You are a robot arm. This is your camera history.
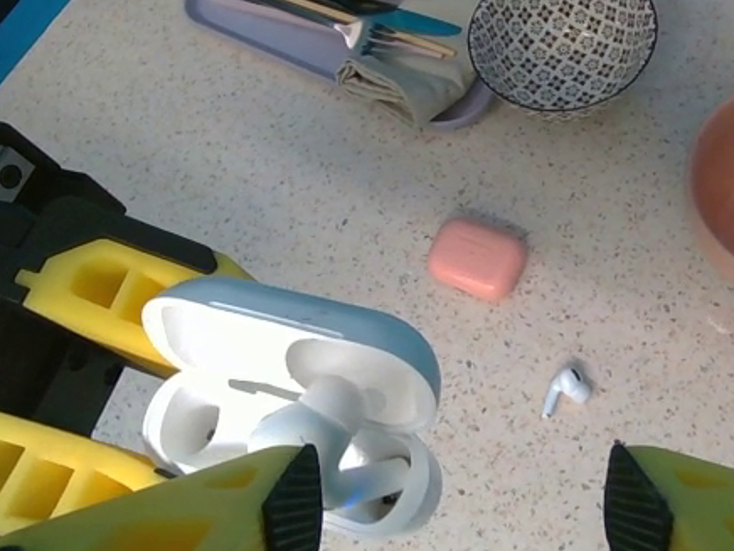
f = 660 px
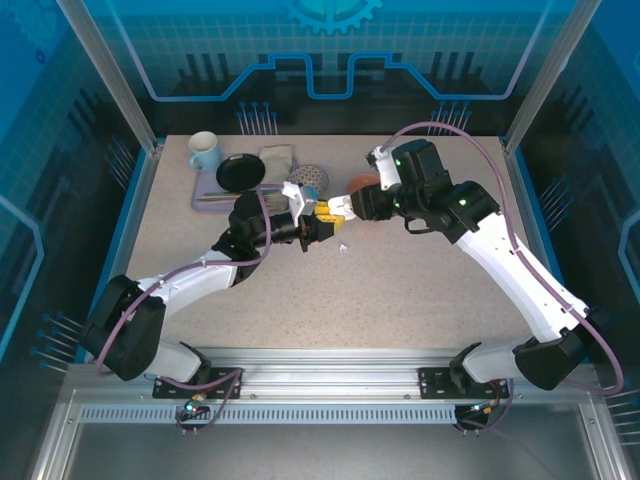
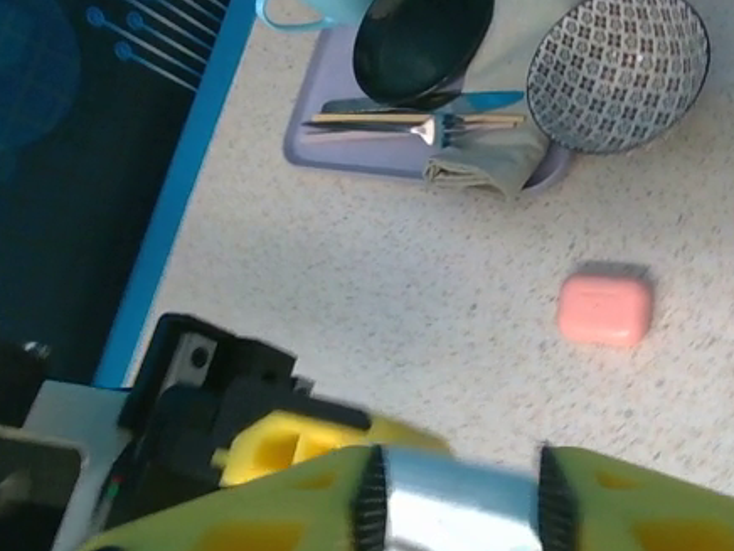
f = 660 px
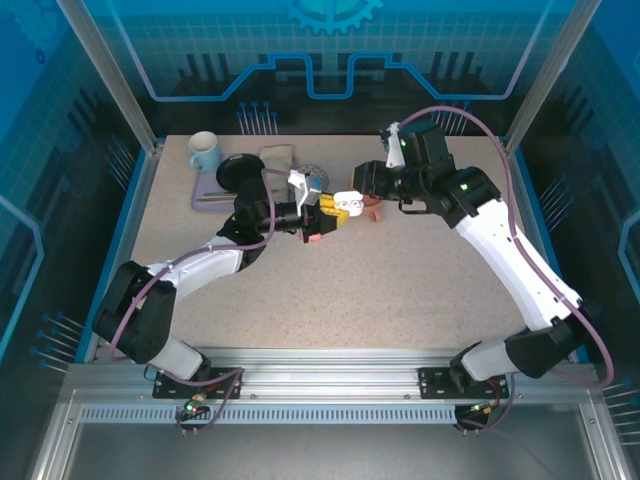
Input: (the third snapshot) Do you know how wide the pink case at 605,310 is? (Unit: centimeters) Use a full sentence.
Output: The pink case at 605,310 measures 6 cm across.
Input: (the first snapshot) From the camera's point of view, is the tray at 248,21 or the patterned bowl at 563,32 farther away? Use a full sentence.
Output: Between the patterned bowl at 563,32 and the tray at 248,21, the one lying at greater depth is the tray.
